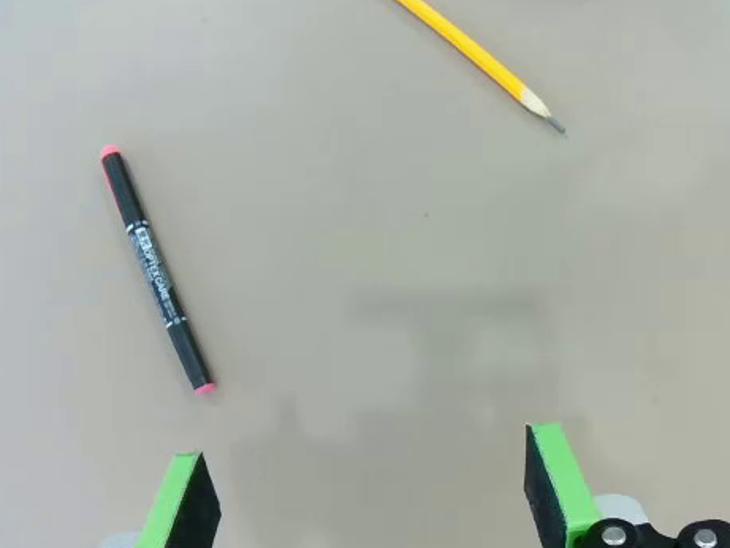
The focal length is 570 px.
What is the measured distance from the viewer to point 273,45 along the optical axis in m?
0.28

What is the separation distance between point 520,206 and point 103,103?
0.744 feet

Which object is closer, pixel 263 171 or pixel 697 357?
pixel 697 357

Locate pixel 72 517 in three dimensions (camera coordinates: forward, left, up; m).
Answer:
(0.260, 0.157, -0.128)

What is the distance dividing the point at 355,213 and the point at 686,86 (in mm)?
175

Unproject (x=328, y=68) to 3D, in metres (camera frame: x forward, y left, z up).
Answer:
(0.269, 0.018, 0.100)

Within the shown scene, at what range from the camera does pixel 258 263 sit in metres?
0.26

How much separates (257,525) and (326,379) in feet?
0.25

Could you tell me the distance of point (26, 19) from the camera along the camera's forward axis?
310 mm

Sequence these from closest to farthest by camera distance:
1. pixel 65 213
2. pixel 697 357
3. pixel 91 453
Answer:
pixel 697 357 → pixel 91 453 → pixel 65 213

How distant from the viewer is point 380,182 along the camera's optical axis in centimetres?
25.7

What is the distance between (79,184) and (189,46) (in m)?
0.10

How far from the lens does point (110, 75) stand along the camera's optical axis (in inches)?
11.41

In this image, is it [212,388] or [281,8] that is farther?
[281,8]

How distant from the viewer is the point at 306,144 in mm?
265

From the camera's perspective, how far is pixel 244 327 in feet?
0.85

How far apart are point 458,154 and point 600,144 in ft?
0.22

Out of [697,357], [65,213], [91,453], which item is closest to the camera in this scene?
[697,357]

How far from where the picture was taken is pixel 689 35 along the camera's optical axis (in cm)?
24.4

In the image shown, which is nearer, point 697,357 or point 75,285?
point 697,357

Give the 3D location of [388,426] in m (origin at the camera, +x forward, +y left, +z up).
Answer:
(0.243, -0.010, -0.066)

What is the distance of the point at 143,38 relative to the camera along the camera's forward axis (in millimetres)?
290

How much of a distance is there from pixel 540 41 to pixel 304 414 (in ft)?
0.68
